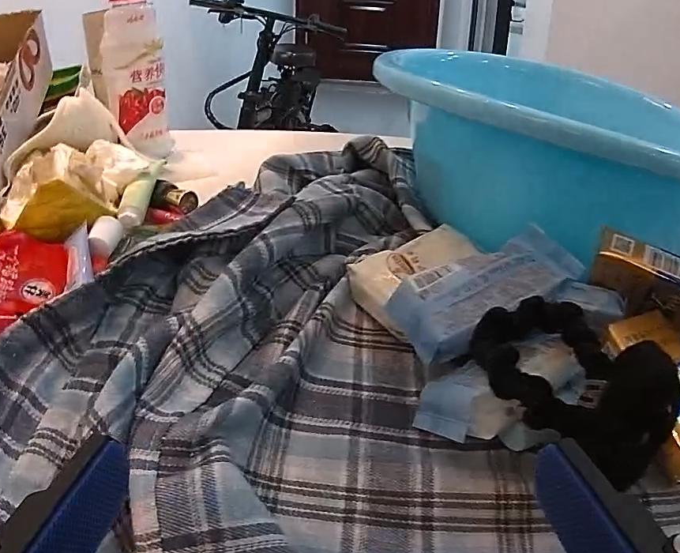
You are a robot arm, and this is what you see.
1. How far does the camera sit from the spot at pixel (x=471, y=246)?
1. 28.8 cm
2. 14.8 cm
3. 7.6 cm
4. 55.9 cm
1
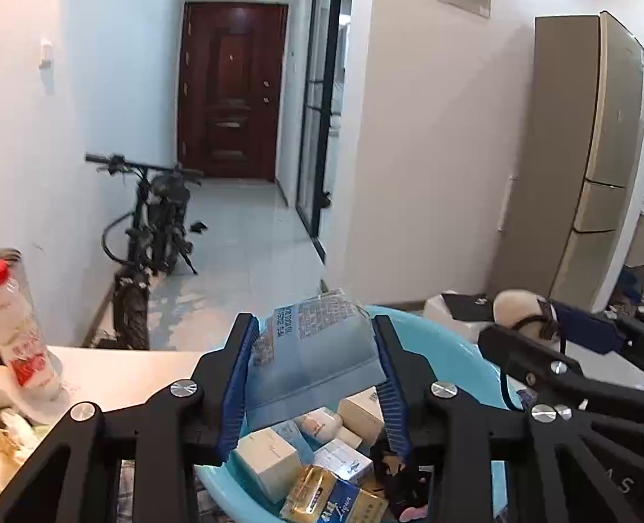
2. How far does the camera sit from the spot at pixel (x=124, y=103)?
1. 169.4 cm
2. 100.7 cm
1
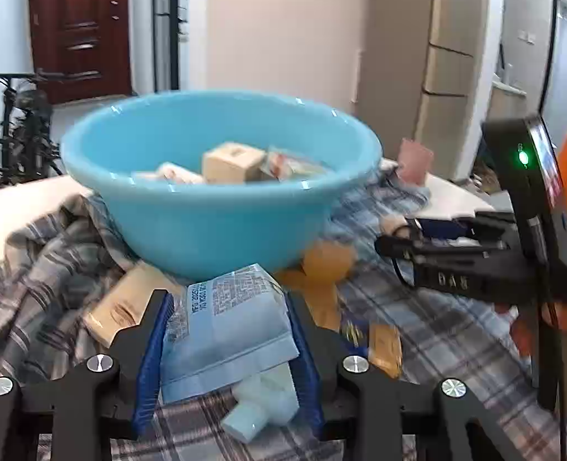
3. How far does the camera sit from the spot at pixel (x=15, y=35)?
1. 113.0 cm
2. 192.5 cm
2
